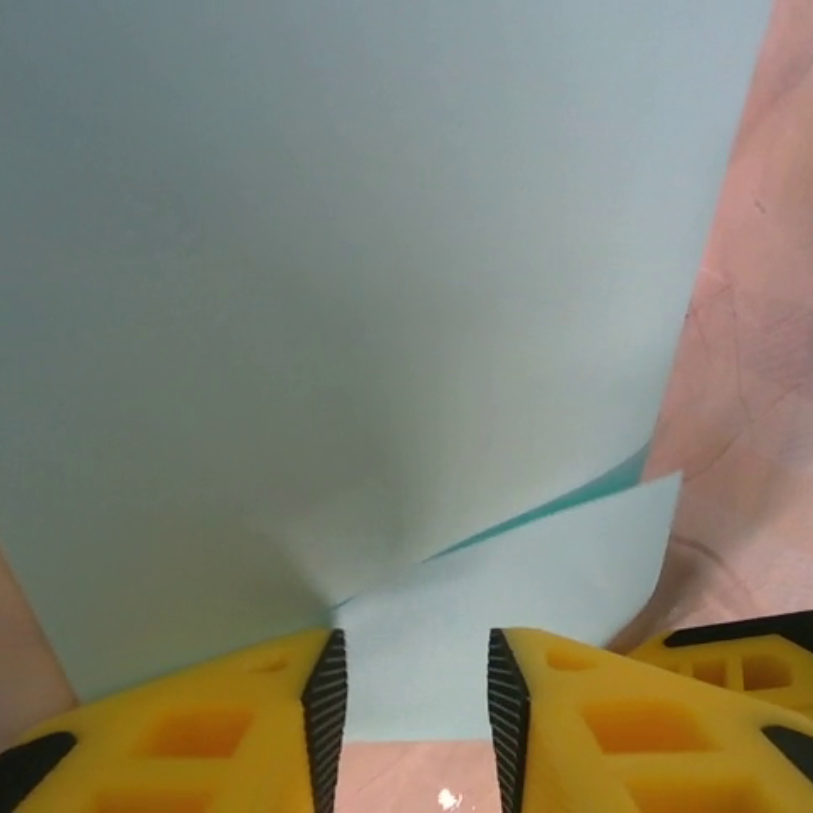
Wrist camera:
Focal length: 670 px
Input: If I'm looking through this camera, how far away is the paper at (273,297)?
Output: 6.4 centimeters.
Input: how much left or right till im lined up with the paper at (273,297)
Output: My estimate is 1.4 centimeters left.
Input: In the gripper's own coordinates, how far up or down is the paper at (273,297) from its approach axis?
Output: Go 5.4 centimeters up.
